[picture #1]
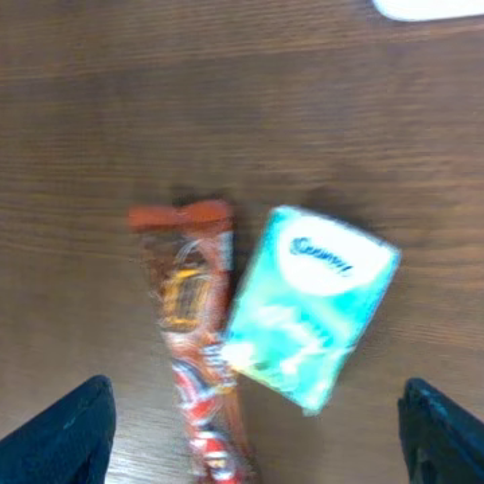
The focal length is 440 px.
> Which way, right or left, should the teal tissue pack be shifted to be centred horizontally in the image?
left
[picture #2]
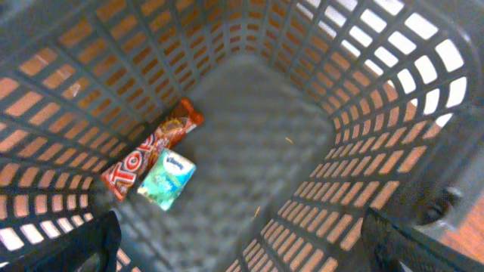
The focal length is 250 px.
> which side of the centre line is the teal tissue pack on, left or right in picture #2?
left
